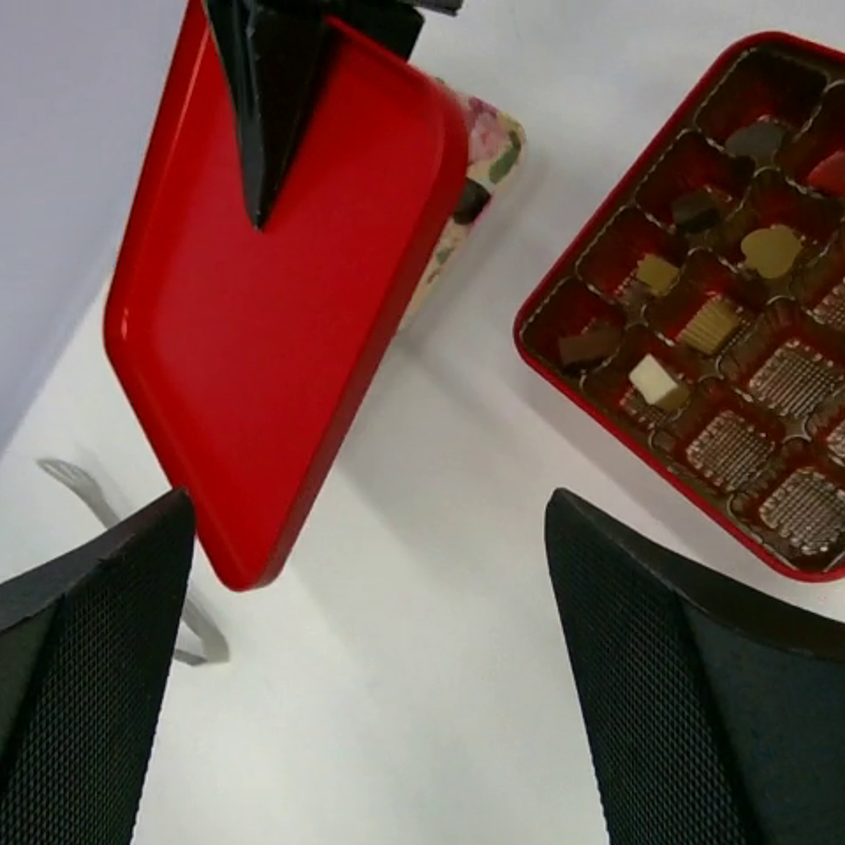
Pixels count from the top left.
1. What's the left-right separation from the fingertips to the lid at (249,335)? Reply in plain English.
4.7 centimeters to the left or so.
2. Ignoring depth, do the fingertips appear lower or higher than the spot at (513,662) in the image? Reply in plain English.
The fingertips are higher in the image.
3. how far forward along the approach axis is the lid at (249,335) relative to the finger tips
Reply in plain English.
11.3 centimeters along the approach axis.
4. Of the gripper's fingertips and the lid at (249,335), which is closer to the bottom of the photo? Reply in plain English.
The gripper's fingertips are nearer the bottom of the photo than the lid at (249,335).
